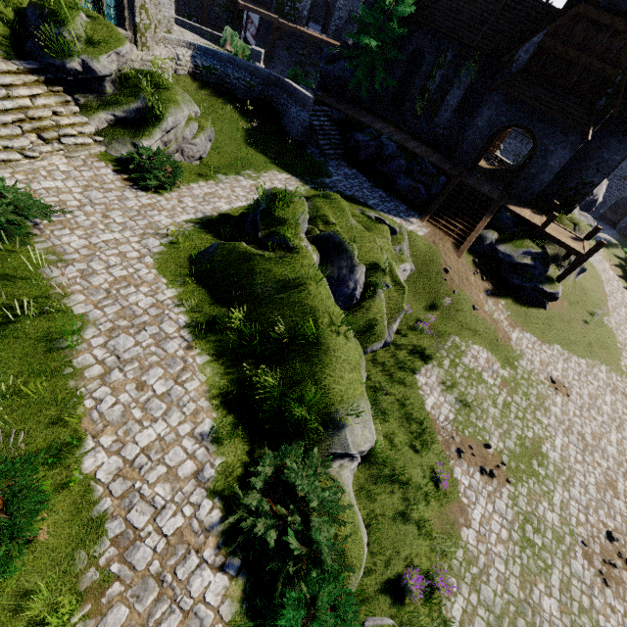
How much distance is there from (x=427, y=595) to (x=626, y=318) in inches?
1123

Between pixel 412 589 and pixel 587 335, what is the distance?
19.6 meters

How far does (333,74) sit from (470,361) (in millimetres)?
22491

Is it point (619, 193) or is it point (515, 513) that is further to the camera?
point (619, 193)

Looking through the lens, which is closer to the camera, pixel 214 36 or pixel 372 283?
pixel 372 283

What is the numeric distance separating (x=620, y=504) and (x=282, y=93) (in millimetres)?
27840

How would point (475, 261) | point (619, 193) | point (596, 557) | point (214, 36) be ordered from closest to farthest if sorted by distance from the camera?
1. point (596, 557)
2. point (475, 261)
3. point (214, 36)
4. point (619, 193)

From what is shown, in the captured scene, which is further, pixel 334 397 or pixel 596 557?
pixel 596 557

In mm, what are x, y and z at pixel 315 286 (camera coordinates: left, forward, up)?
(-70, 8961, 770)

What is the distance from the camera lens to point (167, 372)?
6.95 meters

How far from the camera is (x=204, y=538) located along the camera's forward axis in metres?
5.64

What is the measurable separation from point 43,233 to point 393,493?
12225mm

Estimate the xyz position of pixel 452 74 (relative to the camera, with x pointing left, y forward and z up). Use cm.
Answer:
(-999, 2259, 1719)

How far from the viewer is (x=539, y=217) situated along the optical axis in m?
20.6

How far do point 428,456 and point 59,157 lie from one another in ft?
52.4

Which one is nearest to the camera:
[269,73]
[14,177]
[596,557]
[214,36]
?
[14,177]

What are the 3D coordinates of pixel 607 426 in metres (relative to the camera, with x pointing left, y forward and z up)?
(-14.39, 15.32, -5.53)

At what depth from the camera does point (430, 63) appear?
23.0m

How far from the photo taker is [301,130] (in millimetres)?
20797

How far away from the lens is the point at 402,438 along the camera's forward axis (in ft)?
35.8

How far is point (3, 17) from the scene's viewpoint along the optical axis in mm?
10984

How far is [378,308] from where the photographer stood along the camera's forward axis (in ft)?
42.1

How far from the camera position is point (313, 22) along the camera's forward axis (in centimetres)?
4091
